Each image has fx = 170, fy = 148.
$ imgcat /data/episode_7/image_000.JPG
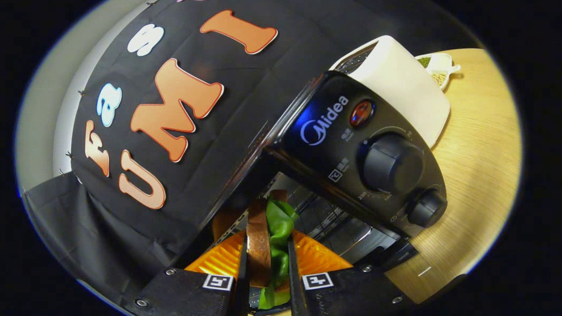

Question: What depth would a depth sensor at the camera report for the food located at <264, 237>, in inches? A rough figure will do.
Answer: 4 in

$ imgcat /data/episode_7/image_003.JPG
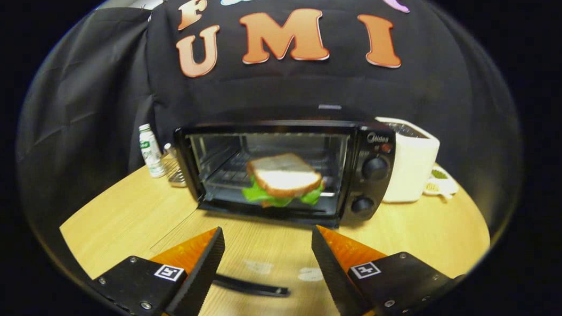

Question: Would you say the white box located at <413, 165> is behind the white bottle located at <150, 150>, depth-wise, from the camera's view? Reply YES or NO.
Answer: NO

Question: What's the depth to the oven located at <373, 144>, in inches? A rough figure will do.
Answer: 7 in

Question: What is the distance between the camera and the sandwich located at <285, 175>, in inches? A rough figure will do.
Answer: 9 in

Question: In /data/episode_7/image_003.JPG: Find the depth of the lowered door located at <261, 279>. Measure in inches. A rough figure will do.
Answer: 7 in

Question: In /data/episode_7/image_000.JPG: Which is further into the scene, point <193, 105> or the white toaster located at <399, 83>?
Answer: Point <193, 105>

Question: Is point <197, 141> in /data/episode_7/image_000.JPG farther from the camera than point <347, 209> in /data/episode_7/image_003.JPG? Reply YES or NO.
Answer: YES

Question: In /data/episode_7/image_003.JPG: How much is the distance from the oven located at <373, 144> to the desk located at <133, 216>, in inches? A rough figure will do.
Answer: 19 in

